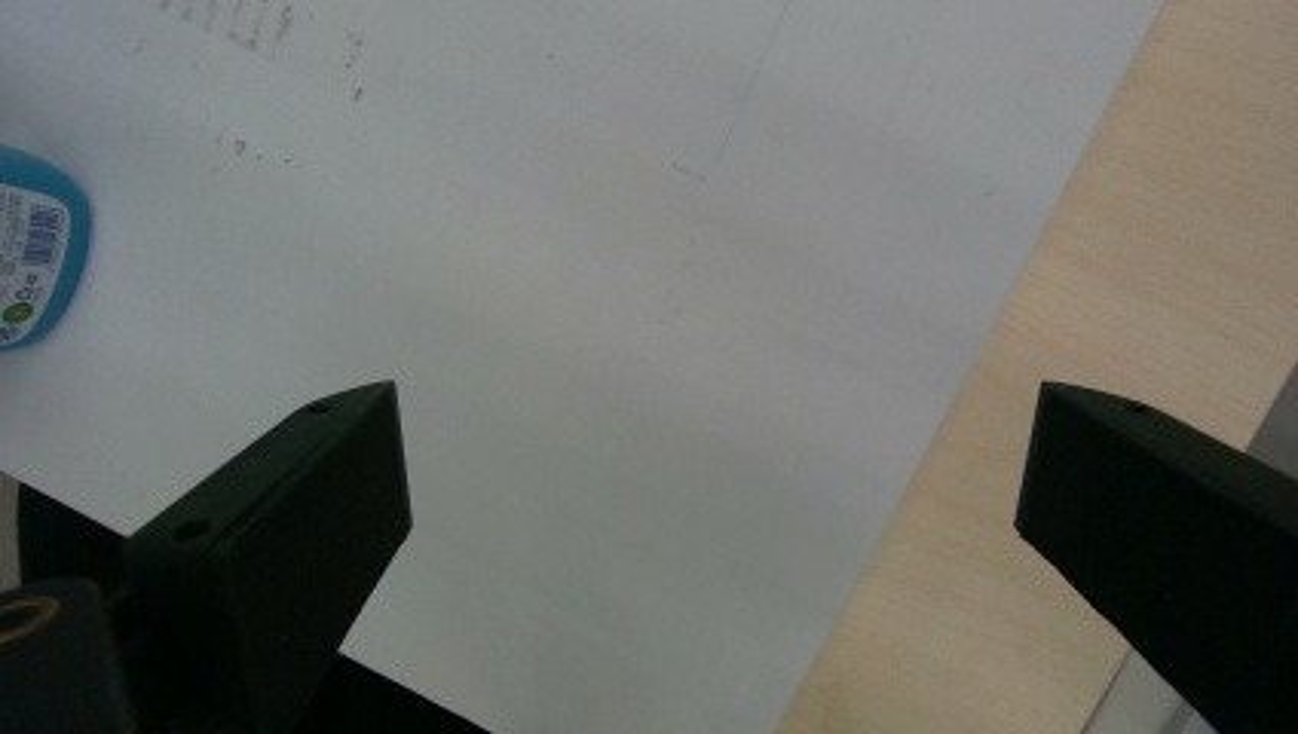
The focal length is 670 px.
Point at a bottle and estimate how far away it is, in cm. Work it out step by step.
Location: (38, 243)
Edges: (45, 163), (45, 334)
Span in the image = 334 - 163 = 171 px
True span ≈ 9.2 cm
Distance = focal length · true span / span in the image = 670 · 9.2 / 171 = 36.0 cm
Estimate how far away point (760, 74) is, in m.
0.32
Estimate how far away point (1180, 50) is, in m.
0.32
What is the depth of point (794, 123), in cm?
32.0
